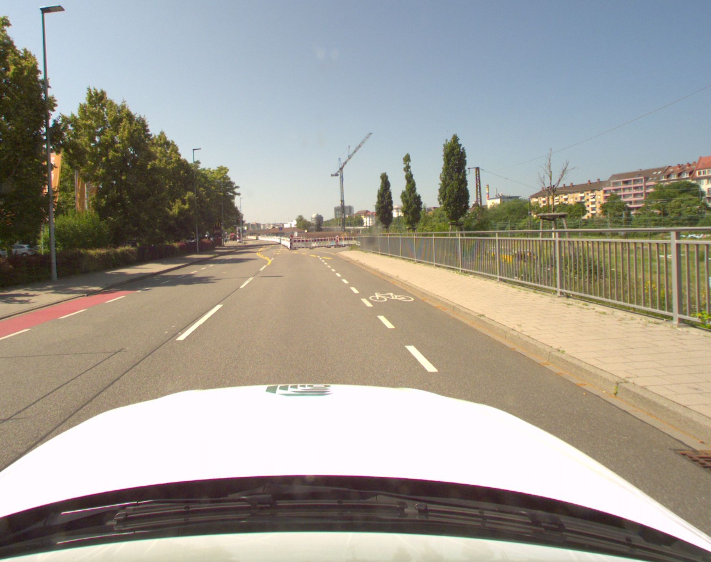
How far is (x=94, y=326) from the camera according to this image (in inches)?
268

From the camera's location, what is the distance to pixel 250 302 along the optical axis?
896cm

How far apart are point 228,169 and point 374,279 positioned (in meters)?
58.5

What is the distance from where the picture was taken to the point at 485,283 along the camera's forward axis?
10.8 m

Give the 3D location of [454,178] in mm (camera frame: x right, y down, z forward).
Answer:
(4278, -4559, 18273)

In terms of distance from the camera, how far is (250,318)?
287 inches

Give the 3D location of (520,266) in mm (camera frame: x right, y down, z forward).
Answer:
(3720, -371, 9975)

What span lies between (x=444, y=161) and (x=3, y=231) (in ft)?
59.5

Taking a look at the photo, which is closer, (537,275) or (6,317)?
(6,317)

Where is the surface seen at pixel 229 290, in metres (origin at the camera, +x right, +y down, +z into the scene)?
(-3.69, 0.27, 11.17)

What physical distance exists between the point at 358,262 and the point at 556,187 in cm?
1021

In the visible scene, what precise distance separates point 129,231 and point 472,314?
2265 centimetres

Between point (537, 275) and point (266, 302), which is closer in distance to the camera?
point (266, 302)

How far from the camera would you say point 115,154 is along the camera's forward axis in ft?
77.1

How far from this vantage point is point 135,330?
6.36 meters

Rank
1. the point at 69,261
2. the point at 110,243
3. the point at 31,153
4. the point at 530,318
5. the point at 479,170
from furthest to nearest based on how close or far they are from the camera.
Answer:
the point at 479,170
the point at 110,243
the point at 69,261
the point at 31,153
the point at 530,318

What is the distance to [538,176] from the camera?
11.6 m

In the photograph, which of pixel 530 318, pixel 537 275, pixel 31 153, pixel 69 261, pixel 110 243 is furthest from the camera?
pixel 110 243

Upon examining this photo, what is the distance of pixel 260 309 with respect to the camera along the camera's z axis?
8210 mm

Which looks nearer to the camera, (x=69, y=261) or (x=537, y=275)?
(x=537, y=275)

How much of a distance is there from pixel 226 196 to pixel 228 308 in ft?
197

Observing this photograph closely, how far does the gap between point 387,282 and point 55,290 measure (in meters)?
10.5

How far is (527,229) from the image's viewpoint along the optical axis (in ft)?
31.1
